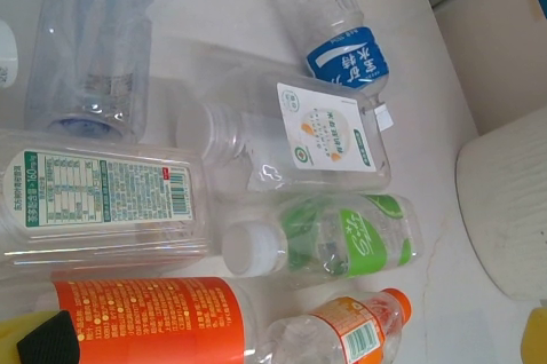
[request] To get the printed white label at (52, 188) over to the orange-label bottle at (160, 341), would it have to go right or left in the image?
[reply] Right
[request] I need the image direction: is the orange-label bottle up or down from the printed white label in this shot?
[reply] Down
